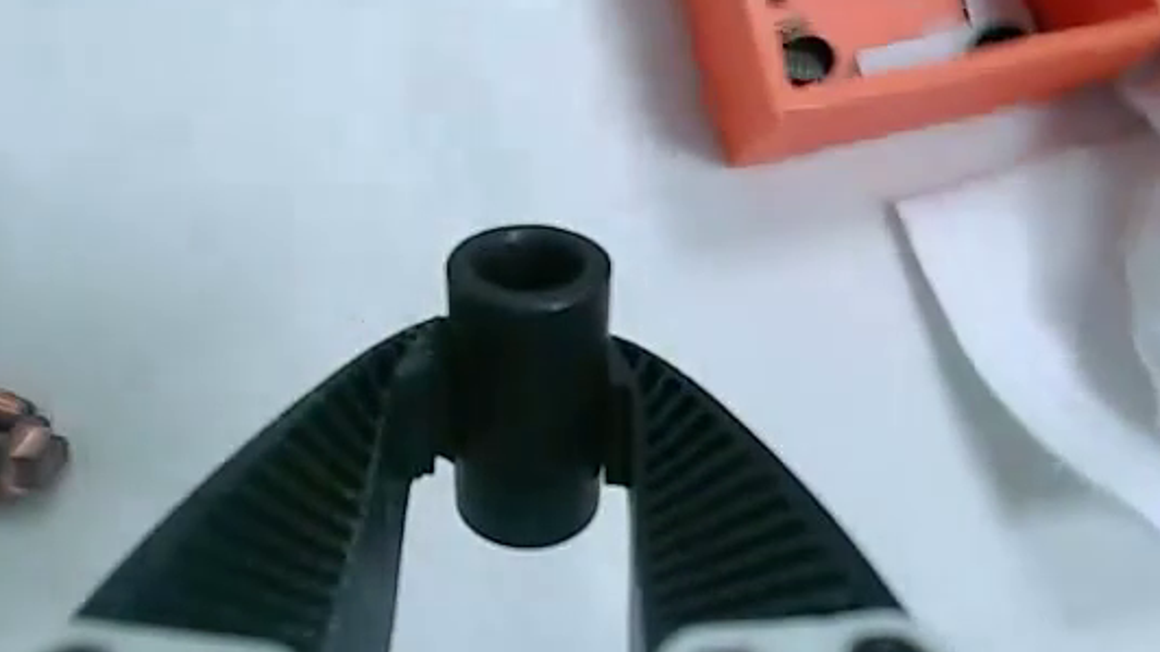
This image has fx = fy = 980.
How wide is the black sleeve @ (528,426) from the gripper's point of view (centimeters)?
Around 2.3 cm across.
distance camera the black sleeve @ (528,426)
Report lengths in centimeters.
Roughly 12.3 cm.
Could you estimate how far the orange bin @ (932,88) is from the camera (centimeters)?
23.0 cm from the camera.
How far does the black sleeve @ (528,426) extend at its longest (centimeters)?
Maybe 4.3 cm.
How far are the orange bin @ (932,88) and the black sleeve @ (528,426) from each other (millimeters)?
Around 152 mm, point to point.
